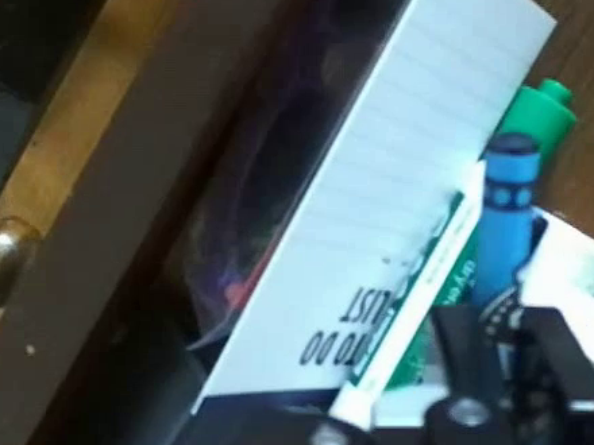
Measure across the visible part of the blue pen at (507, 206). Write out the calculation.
Actual span ≈ 2.6 cm
Edges: (497, 297), (516, 134)
Apparent span = sqrt((516 - 497)^2 + (297 - 134)^2) = 164 px
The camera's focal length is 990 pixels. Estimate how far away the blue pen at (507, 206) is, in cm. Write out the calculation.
Depth = focal length * actual span / apparent span = 990 * 2.6 / 164 = 15.7 cm
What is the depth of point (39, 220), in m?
0.868
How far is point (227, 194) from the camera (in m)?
0.255
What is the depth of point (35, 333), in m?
0.233
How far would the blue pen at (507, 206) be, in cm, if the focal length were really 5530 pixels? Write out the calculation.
Depth = focal length * actual span / apparent span = 5530 * 2.6 / 164 = 87.7 cm
